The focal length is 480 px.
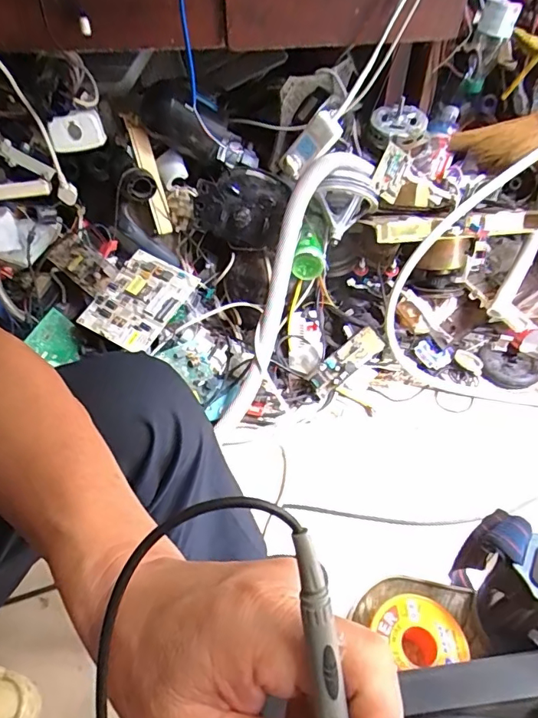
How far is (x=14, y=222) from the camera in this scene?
0.866 metres

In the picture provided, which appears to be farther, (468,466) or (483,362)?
(483,362)

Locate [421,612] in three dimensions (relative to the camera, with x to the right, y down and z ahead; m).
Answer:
(0.089, 0.148, 0.278)

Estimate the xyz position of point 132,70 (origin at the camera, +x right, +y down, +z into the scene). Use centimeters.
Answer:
(-28.6, -60.1, 99.4)

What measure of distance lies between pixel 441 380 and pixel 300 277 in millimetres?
384

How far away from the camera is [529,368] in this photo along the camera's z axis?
1051 millimetres

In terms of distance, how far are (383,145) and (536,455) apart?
69.0cm

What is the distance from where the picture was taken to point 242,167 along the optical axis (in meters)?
0.992

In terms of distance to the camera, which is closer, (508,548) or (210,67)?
(508,548)

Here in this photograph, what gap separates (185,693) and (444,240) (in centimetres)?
93.9

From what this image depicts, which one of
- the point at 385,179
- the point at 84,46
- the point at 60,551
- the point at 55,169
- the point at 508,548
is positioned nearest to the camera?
the point at 60,551

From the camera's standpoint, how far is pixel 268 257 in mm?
994

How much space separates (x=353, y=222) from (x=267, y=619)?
2.990ft

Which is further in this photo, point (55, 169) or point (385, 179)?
point (385, 179)

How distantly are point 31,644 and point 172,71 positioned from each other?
1111 mm

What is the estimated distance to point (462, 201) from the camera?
93.1 cm

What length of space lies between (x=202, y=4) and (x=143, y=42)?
4.38 inches

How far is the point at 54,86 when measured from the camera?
0.760m

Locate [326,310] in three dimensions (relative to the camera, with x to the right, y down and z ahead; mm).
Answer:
(130, -109, 1071)

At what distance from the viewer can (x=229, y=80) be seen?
103.0cm

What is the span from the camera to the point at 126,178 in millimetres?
856

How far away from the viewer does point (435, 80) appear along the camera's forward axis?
1.029 meters

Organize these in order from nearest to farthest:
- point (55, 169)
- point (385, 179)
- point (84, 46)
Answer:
point (84, 46)
point (55, 169)
point (385, 179)
